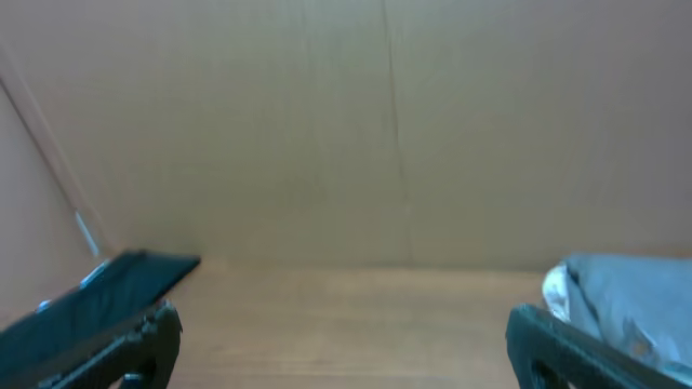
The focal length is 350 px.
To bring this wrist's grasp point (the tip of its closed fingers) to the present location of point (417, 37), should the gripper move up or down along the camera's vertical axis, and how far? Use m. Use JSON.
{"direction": "up", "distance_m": 0.278}

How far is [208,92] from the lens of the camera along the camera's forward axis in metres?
0.672

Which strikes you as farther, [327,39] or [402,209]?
[402,209]

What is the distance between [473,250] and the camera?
2.173 ft

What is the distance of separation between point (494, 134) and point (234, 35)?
47.6 centimetres

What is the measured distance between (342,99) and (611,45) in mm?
399

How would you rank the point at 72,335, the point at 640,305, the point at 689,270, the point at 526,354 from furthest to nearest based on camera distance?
the point at 72,335
the point at 689,270
the point at 640,305
the point at 526,354

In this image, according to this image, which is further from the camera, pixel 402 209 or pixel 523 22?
pixel 402 209

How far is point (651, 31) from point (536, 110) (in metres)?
0.161

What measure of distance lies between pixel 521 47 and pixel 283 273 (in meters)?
0.614

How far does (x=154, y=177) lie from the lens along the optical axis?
2.629 ft

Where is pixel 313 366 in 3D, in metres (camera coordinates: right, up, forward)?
(-0.044, -0.257, 0.516)

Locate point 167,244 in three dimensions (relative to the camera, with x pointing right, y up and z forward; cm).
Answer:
(-44.7, -13.1, 88.7)

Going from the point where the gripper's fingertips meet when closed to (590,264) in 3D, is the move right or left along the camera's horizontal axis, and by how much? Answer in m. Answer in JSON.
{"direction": "right", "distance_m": 0.352}

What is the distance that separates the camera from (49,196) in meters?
0.914

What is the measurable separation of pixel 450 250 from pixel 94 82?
815 millimetres

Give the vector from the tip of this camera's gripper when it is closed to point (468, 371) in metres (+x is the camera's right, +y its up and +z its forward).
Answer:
(0.170, -0.205, 0.374)

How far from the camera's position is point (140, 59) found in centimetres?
68.5

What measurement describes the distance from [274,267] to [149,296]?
0.859ft

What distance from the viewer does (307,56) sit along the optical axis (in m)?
0.596

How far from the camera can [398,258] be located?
71.4cm

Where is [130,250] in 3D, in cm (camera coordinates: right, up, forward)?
(-57.3, -15.4, 93.8)

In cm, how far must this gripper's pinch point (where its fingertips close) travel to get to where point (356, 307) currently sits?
56.1

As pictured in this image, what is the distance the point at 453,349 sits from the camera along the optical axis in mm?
508

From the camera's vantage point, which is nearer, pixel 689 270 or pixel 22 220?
pixel 689 270

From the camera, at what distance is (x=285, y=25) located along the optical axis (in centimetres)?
58.3

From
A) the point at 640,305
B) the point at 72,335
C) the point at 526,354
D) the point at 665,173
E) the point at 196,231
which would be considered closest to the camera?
the point at 526,354
